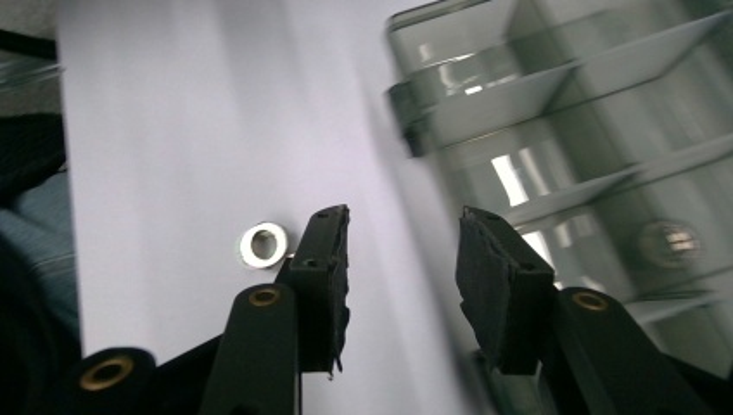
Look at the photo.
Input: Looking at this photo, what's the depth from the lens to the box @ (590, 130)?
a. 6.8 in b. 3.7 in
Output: a
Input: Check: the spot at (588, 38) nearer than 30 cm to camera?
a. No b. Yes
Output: b
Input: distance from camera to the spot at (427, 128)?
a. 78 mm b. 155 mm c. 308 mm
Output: b
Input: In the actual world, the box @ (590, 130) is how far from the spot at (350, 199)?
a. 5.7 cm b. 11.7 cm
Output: b
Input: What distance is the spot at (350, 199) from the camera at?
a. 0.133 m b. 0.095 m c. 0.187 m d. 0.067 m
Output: c
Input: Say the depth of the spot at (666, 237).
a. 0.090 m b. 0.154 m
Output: b
